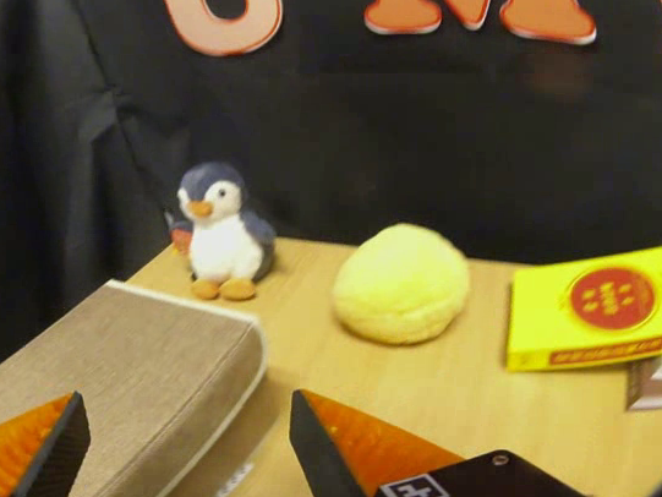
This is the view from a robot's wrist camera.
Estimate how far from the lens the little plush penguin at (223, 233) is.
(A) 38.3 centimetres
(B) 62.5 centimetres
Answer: (B) 62.5 centimetres
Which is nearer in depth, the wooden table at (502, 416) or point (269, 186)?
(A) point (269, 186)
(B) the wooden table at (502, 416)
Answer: (B) the wooden table at (502, 416)
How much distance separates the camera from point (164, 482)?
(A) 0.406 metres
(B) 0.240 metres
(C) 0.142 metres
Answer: (B) 0.240 metres
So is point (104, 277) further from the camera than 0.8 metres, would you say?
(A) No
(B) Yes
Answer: (B) Yes
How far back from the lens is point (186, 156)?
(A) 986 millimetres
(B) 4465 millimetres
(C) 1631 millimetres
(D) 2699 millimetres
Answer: (A) 986 millimetres
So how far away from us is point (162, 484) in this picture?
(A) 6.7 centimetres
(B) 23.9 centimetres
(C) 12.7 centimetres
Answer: (B) 23.9 centimetres
